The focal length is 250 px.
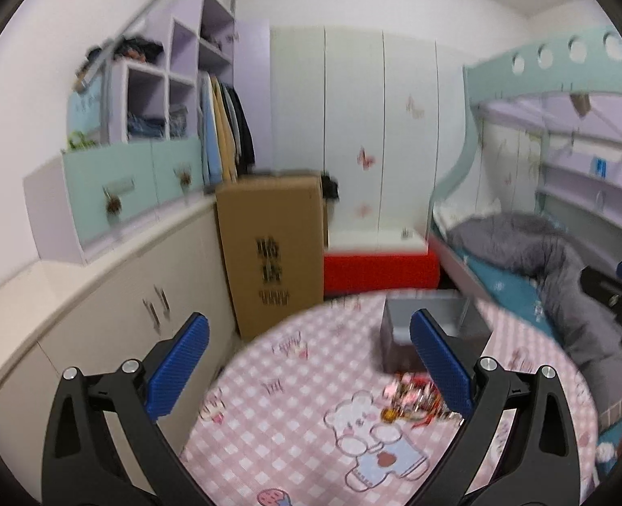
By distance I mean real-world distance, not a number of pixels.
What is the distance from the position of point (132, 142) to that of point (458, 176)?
1860 millimetres

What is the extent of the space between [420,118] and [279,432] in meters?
1.765

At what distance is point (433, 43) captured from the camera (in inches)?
44.12

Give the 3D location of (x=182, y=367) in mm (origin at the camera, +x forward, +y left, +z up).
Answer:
(81, 50, -45)

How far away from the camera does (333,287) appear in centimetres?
151.9

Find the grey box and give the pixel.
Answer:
[401, 337]

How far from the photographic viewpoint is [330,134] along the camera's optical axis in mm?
1481

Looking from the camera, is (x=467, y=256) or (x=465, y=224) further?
(x=465, y=224)

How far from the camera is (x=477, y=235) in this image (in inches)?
48.36

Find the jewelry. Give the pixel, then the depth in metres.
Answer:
(413, 402), 0.244 metres

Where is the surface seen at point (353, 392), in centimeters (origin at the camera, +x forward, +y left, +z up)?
(27.1, -5.2, -17.2)

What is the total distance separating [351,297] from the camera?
1551mm

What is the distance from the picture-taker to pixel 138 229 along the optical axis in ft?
2.190

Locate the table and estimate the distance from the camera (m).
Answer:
(292, 398), 0.267 m

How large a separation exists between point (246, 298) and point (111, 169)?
0.835m

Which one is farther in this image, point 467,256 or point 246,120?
point 246,120

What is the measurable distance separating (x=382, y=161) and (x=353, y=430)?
5.225 ft

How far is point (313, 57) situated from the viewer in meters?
1.259

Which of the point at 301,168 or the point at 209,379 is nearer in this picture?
the point at 209,379

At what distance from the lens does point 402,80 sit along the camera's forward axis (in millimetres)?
1281
